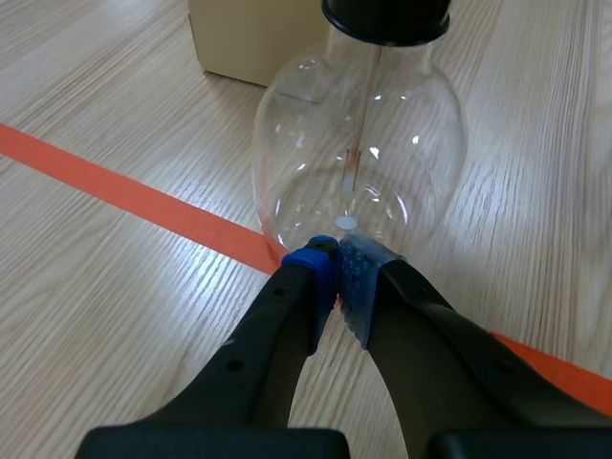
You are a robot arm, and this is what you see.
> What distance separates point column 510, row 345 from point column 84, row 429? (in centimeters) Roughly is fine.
Approximately 19 cm
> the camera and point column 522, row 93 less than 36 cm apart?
Yes
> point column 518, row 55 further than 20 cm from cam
Yes
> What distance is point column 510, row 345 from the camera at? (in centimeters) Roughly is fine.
Approximately 17 cm
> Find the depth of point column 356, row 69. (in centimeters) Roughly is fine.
Approximately 12 cm
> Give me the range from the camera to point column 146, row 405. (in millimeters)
Approximately 159 mm
